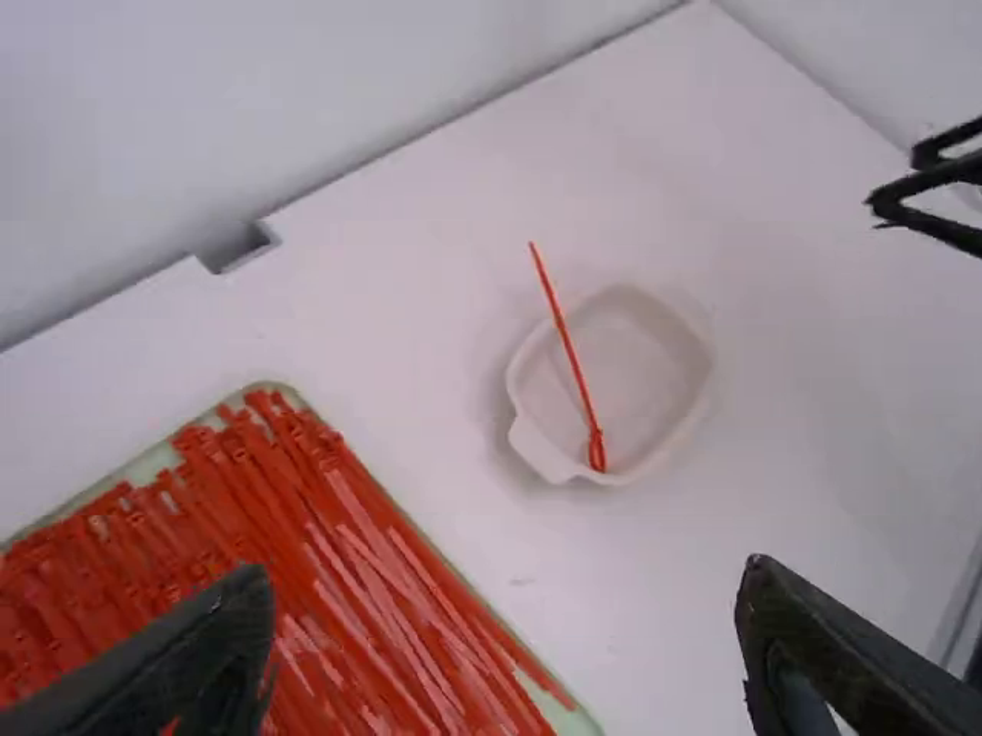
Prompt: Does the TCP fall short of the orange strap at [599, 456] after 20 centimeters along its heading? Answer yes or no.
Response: yes

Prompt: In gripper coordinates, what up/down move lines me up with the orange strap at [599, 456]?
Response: It's 21.1 centimeters down in the gripper's frame.

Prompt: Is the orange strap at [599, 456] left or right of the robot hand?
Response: The orange strap at [599, 456]? right.

